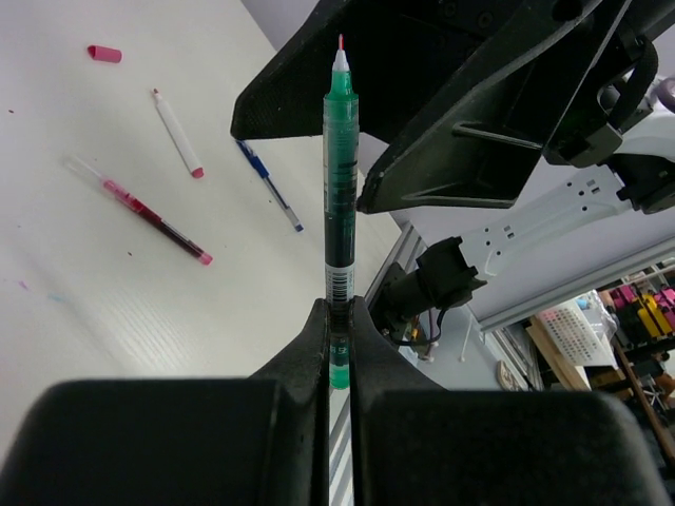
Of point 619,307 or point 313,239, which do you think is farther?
point 619,307

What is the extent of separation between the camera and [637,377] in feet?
11.138

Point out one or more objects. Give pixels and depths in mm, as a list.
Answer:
- green pen (340,211): 120 mm
- blue pen (270,188): 543 mm
- red cap (102,53): 409 mm
- red pen (153,220): 365 mm

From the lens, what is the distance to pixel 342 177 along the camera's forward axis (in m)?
0.115

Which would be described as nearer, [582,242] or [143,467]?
[143,467]

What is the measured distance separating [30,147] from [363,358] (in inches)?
13.59

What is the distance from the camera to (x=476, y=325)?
0.931 meters

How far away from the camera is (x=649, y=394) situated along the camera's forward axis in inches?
127.59

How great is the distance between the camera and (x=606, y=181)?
0.460m

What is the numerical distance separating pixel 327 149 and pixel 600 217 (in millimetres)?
467

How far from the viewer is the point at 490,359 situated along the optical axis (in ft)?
2.935

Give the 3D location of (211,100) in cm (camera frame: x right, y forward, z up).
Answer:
(-17.2, 53.4, 20.1)

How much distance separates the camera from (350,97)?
0.105 metres

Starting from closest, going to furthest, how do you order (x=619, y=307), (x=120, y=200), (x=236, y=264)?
(x=120, y=200), (x=236, y=264), (x=619, y=307)

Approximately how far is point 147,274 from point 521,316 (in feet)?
2.614

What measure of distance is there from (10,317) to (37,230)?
0.068 m

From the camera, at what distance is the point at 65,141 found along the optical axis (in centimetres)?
33.8

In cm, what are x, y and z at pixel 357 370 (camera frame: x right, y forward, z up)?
(0.3, 8.4, -2.4)
